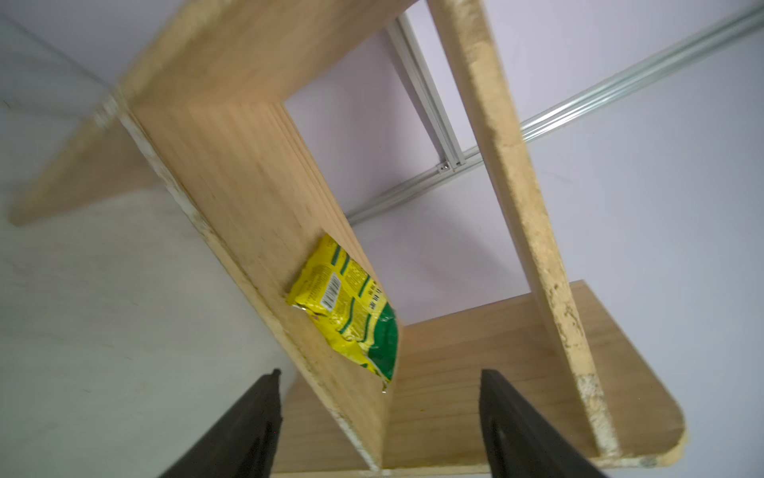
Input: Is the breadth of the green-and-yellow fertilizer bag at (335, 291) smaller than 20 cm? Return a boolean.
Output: True
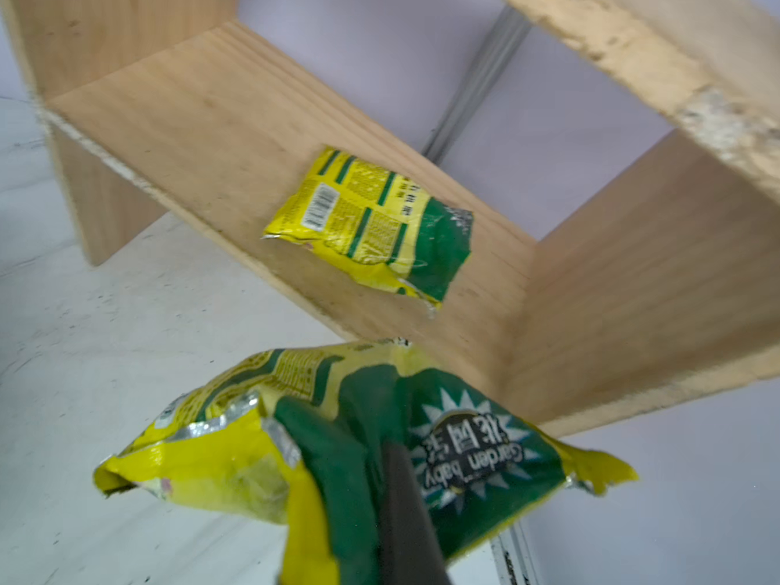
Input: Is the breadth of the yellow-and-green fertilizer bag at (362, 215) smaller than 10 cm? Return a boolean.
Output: True
